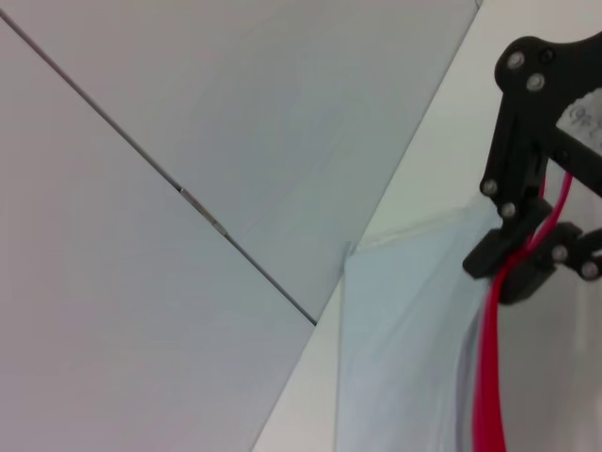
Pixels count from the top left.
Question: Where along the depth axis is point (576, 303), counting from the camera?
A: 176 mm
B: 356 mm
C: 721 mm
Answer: B

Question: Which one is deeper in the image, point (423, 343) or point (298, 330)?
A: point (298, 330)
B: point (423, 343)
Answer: A

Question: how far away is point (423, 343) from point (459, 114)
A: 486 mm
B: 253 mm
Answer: B

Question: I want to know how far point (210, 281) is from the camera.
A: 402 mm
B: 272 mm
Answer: A

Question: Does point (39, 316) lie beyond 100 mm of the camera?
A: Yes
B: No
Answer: A

